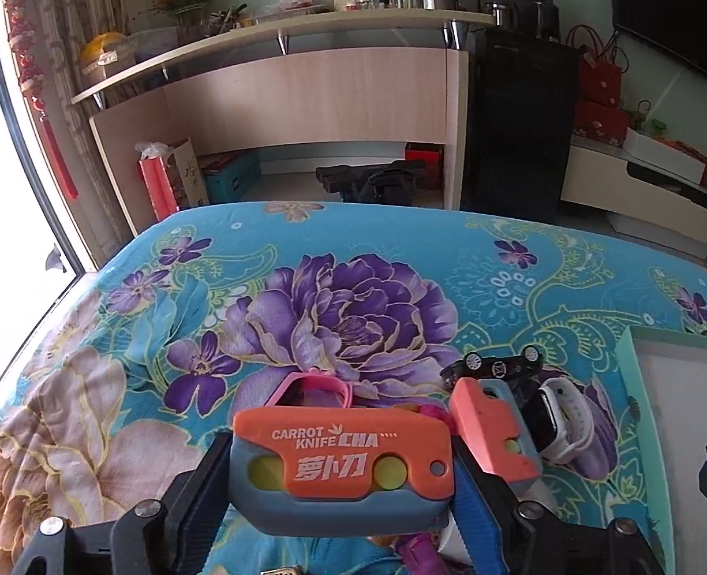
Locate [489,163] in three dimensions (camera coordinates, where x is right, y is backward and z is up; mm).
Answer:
(475, -1139, 450)

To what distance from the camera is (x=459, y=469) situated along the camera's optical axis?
0.088 metres

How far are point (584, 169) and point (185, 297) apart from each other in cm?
133.1

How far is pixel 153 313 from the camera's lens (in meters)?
0.300

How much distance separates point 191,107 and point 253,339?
1498mm

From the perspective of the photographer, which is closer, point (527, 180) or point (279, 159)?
point (527, 180)

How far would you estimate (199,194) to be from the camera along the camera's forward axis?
1313mm

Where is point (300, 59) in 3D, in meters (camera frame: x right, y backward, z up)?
(-0.184, -1.155, 0.894)

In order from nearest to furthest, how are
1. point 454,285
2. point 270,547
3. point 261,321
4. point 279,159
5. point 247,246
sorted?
point 270,547 < point 261,321 < point 454,285 < point 247,246 < point 279,159

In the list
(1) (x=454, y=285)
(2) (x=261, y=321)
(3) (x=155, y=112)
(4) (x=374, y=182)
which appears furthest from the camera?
(3) (x=155, y=112)

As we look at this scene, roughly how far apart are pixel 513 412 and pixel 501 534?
127 millimetres

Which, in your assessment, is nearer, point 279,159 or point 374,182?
point 374,182

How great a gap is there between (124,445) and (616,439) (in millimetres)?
352

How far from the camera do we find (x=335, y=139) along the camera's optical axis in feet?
4.502

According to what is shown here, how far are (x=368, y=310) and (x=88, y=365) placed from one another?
0.252 m

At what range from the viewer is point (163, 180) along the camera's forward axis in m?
1.140

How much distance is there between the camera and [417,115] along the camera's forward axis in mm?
1244

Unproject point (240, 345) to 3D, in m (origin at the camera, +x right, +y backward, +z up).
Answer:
(-0.088, -0.264, -0.044)

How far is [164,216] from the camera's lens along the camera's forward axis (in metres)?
1.240

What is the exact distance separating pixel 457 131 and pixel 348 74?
585 millimetres

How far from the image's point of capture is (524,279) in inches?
12.03

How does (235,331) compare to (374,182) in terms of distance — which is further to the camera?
(374,182)

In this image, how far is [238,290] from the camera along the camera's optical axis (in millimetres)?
319
